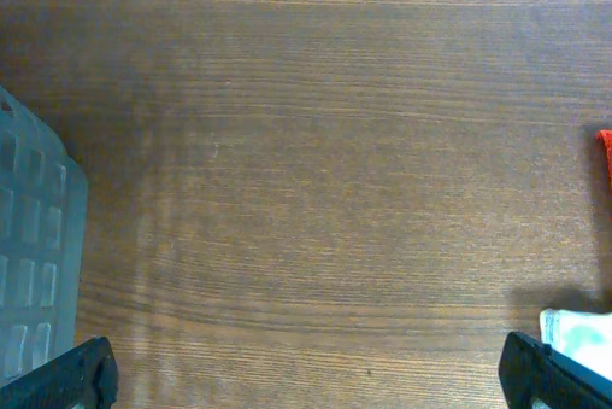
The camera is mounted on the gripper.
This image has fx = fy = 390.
Input: how far till the fingertips are even with the grey basket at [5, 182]
A) 13 cm
B) 9 cm
Output: A) 13 cm
Input: How far should you strafe to line up with the grey basket?
A) 17 cm left
B) 17 cm right
Output: A) 17 cm left
